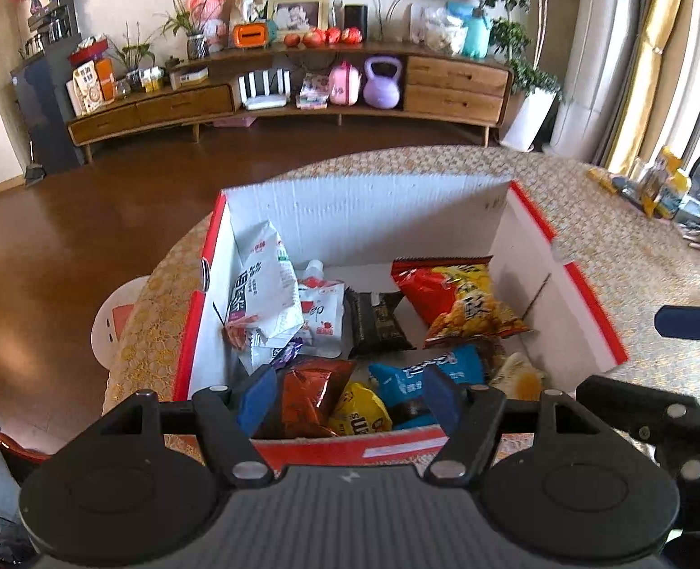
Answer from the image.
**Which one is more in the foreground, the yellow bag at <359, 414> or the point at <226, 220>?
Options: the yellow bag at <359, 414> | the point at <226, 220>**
the yellow bag at <359, 414>

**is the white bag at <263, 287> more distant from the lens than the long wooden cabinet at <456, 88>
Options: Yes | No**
No

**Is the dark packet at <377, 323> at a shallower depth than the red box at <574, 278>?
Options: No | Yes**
No

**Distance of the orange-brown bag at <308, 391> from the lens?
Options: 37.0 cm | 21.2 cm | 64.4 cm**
21.2 cm

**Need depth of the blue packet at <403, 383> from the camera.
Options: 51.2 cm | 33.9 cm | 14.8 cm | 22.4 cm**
22.4 cm

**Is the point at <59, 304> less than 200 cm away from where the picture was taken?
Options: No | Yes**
Yes

